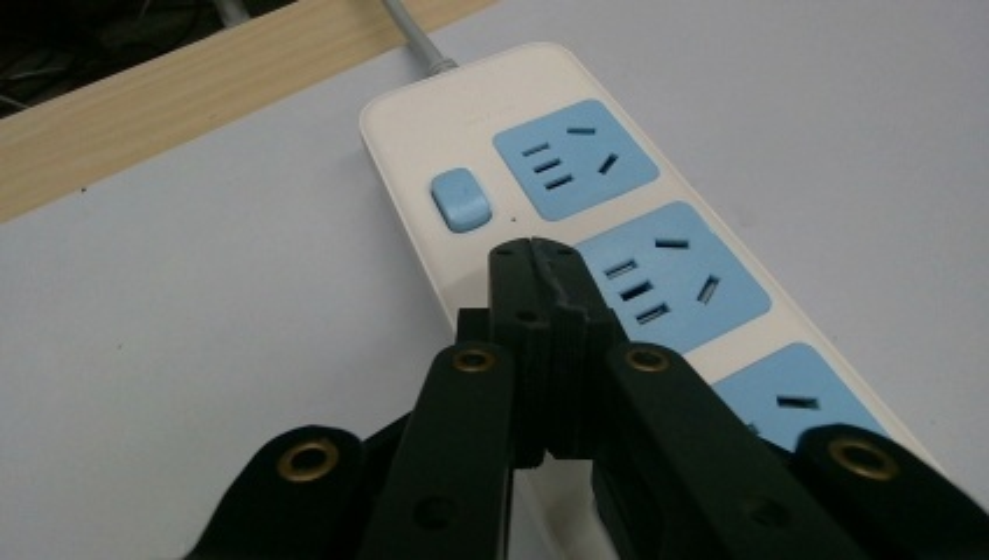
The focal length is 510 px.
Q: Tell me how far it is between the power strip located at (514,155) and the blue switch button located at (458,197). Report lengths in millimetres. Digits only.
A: 21
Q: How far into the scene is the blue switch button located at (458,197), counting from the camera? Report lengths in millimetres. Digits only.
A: 129
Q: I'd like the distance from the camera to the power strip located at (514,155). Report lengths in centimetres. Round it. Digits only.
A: 14
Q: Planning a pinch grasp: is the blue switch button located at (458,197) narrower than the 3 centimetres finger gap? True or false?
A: True.
